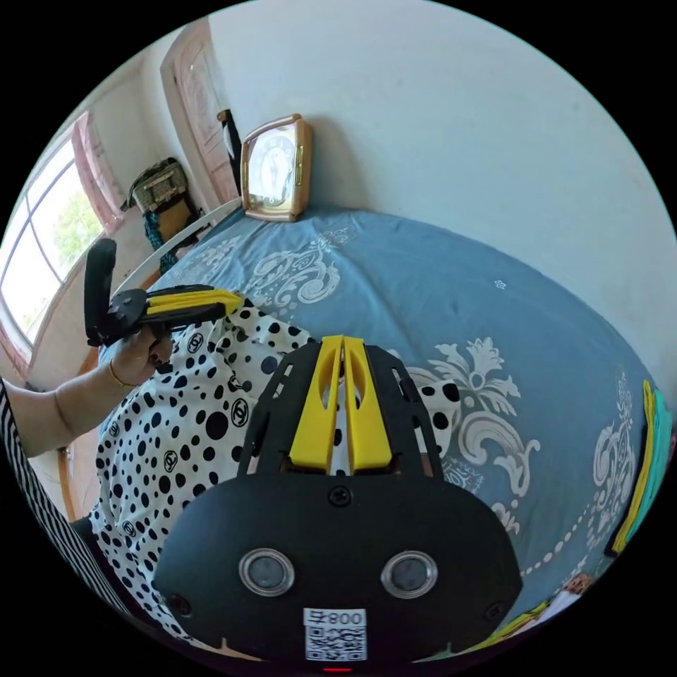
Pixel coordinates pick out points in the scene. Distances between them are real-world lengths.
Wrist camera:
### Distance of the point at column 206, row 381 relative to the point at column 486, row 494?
43.1 cm.

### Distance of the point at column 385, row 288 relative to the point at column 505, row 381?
24.4 cm.

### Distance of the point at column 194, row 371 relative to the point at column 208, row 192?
199.9 cm.

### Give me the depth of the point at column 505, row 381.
21.2 cm.

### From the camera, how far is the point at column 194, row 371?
29.8 cm.

